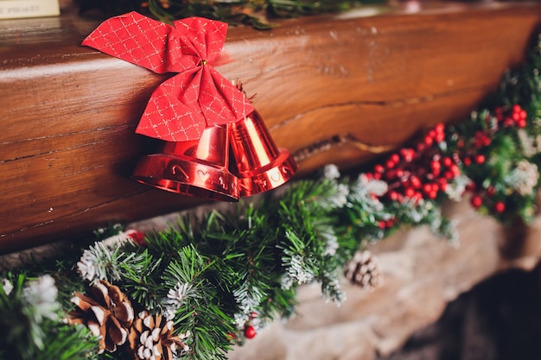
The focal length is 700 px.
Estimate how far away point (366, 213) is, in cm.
51.7
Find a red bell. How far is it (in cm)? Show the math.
Location: (192, 167)
Endpoints: (134, 170), (227, 165)
Span in the image = √((227 - 134)² + (170 - 165)²) = 93 px
Physical span ≈ 5.5 cm
Distance = focal length × physical span / span in the image = 700 × 5.5 / 93 = 41.4 cm
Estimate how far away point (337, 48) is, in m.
0.50
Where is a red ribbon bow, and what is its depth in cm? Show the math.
Location: (184, 59)
Endpoints: (120, 15), (225, 123)
Span in the image = √((225 - 120)² + (123 - 15)²) = 151 px
Physical span ≈ 8.8 cm
Distance = focal length × physical span / span in the image = 700 × 8.8 / 151 = 40.8 cm
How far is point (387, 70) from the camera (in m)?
0.53
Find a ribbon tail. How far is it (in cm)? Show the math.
Location: (143, 43)
Endpoints: (95, 29), (198, 59)
Span in the image = √((198 - 95)² + (59 - 29)²) = 107 px
Physical span ≈ 6.3 cm
Distance = focal length × physical span / span in the image = 700 × 6.3 / 107 = 41.2 cm
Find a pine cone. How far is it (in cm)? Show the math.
Location: (104, 314)
Endpoints: (91, 288), (124, 343)
Span in the image = √((124 - 91)² + (343 - 288)²) = 64 px
Physical span ≈ 3.7 cm
Distance = focal length × physical span / span in the image = 700 × 3.7 / 64 = 40.5 cm
